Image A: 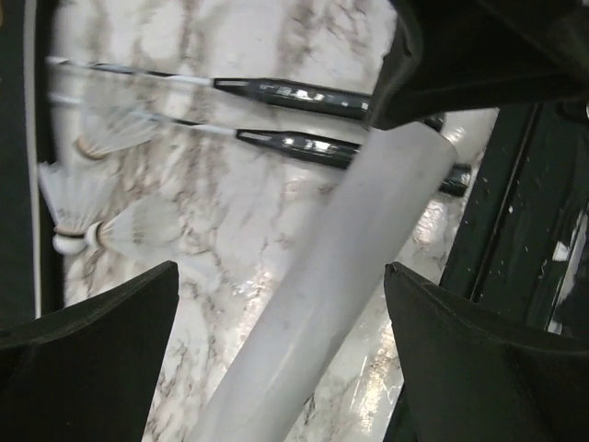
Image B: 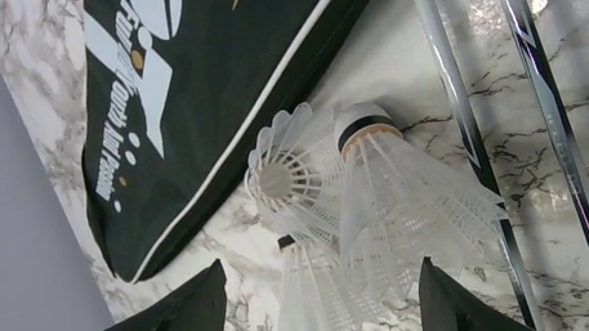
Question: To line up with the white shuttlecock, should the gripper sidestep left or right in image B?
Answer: right

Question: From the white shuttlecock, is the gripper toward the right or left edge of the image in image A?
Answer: right

